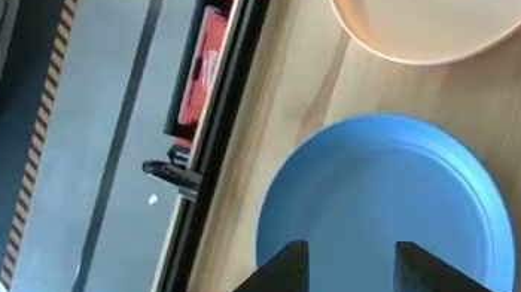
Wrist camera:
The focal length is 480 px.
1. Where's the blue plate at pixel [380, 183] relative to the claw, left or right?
Should be right.
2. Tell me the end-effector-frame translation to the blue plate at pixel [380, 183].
Move the gripper 4.0 cm to the right, 7.2 cm down and 24.5 cm forward.
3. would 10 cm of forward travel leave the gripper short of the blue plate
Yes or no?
yes
